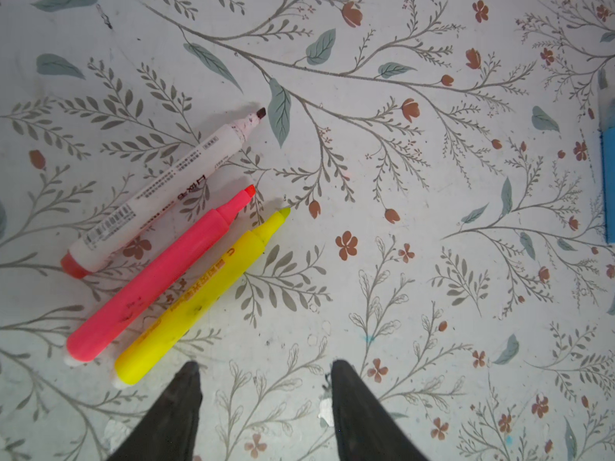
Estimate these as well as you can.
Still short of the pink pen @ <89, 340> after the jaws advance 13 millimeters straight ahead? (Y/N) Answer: Y
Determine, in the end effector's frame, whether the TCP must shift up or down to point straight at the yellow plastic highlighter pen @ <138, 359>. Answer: Down
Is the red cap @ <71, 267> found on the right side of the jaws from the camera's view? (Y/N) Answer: N
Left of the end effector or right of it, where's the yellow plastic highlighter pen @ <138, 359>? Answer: Left
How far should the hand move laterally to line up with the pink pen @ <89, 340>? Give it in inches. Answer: Left: 3.4 inches
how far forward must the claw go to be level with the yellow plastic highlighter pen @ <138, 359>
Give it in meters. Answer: 0.026 meters
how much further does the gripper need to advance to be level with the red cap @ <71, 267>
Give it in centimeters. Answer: 4.2 centimeters
